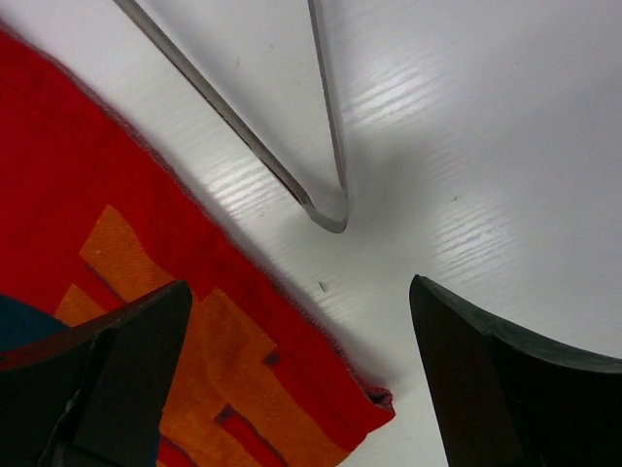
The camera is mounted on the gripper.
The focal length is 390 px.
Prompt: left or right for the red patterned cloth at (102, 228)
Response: I'm going with left.

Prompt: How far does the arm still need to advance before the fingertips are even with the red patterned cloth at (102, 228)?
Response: 62 mm forward.

